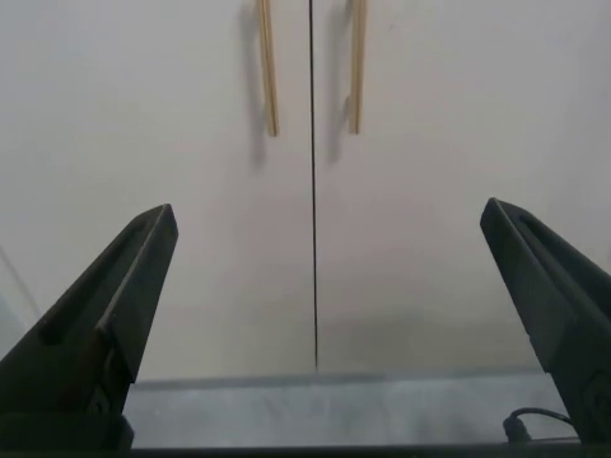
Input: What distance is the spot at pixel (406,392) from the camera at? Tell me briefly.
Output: The range from the camera to the spot at pixel (406,392) is 80.1 centimetres.
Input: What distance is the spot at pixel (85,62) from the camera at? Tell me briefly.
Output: The range from the camera to the spot at pixel (85,62) is 37.7 centimetres.
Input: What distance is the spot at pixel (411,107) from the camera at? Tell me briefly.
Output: The range from the camera to the spot at pixel (411,107) is 41.7 centimetres.
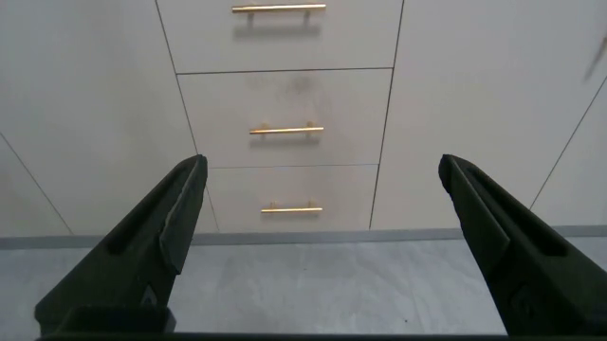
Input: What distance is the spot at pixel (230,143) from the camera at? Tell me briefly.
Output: The range from the camera to the spot at pixel (230,143) is 68.3 centimetres.
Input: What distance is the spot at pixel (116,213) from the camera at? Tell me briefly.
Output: The range from the camera to the spot at pixel (116,213) is 82.8 centimetres.
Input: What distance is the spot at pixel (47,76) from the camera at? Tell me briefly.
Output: The range from the camera to the spot at pixel (47,76) is 57.6 centimetres.
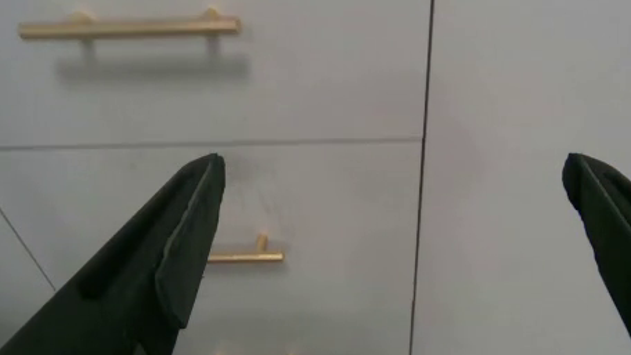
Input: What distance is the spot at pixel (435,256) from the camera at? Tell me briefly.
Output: The range from the camera to the spot at pixel (435,256) is 46.2 centimetres.
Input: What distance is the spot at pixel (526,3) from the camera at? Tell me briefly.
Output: The range from the camera to the spot at pixel (526,3) is 28.5 centimetres.
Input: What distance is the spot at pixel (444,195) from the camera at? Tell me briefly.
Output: The range from the camera to the spot at pixel (444,195) is 40.6 centimetres.
